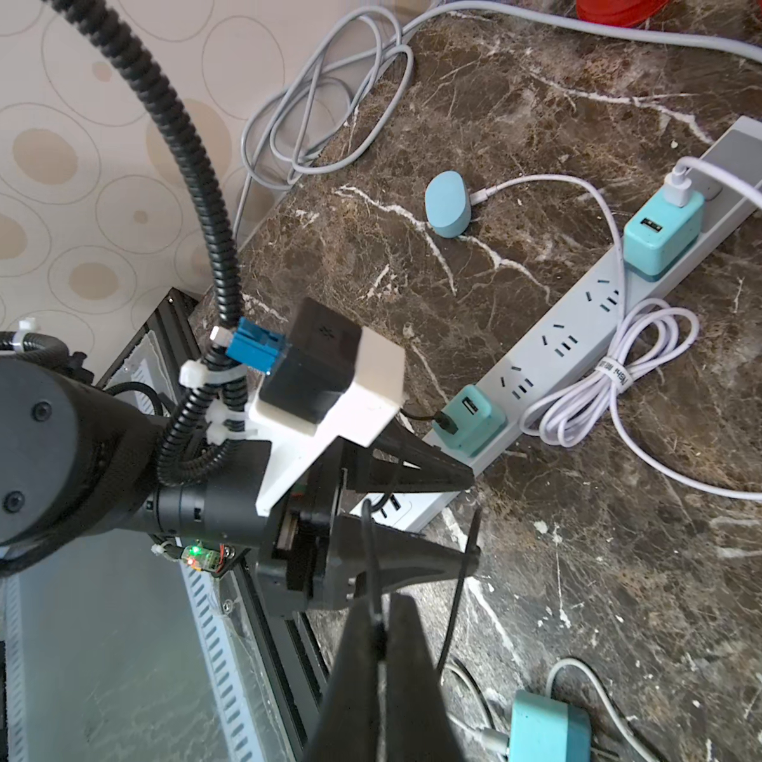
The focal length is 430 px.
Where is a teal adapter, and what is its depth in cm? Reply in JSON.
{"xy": [470, 421], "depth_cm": 28.3}
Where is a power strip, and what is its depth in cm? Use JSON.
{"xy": [551, 358], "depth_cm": 31.2}
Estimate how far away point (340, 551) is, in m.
0.183
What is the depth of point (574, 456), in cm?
31.5
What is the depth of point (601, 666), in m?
0.275
